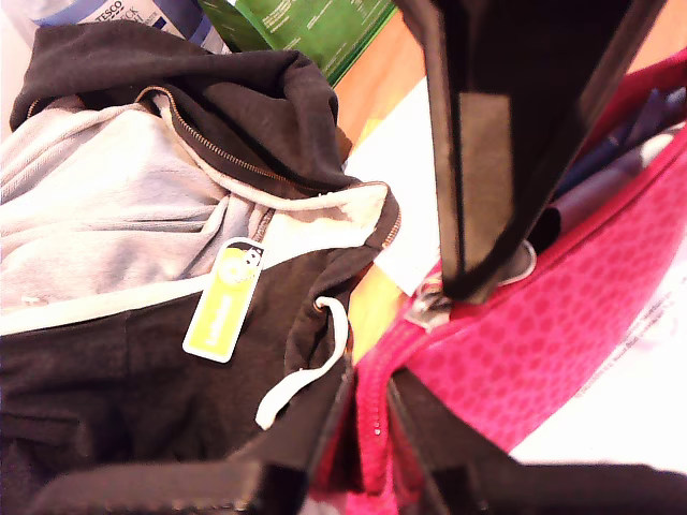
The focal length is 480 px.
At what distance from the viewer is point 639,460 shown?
246mm

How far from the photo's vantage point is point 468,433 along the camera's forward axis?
8.8 centimetres

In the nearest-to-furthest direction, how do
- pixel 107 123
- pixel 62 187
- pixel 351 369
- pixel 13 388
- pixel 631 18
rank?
pixel 631 18 < pixel 351 369 < pixel 13 388 < pixel 62 187 < pixel 107 123

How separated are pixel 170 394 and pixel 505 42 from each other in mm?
347

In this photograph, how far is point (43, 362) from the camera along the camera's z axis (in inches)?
12.27

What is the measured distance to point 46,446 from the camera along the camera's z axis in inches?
12.09

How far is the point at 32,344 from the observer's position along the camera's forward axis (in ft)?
1.026

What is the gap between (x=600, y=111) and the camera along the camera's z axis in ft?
0.330

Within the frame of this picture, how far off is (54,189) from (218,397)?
19.7cm

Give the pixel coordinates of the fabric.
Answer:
[537,343]

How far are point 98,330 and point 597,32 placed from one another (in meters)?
0.338

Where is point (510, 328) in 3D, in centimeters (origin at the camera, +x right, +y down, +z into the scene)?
(4.5, 1.9, 13.8)

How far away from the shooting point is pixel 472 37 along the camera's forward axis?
10.2 centimetres

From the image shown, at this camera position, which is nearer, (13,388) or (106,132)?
(13,388)

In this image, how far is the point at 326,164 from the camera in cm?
39.3

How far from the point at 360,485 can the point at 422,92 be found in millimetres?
388

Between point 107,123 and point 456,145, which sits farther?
point 107,123

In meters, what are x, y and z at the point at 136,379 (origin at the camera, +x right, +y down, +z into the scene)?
(-0.154, 0.084, 0.352)
